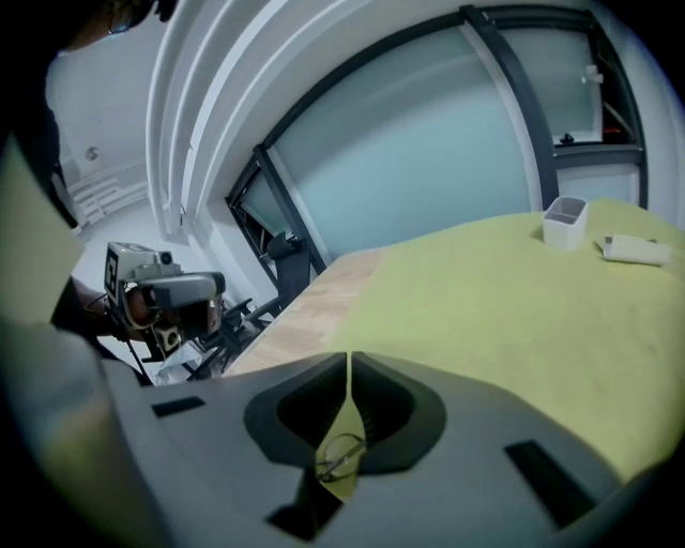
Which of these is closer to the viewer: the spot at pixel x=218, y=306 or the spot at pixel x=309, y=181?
spot at pixel x=218, y=306

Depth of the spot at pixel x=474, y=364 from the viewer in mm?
160

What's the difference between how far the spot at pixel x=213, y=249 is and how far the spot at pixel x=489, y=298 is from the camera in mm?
1530

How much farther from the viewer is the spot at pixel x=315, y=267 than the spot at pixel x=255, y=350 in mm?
1011

